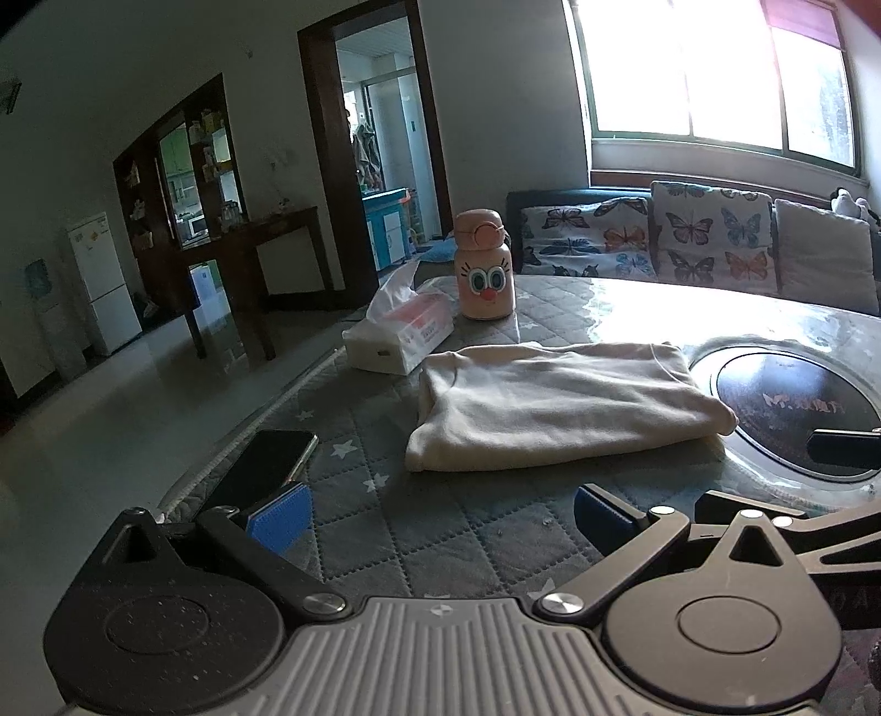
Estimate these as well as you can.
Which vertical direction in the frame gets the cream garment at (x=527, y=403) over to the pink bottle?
Up.
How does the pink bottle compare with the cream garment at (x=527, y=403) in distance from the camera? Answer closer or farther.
Farther.
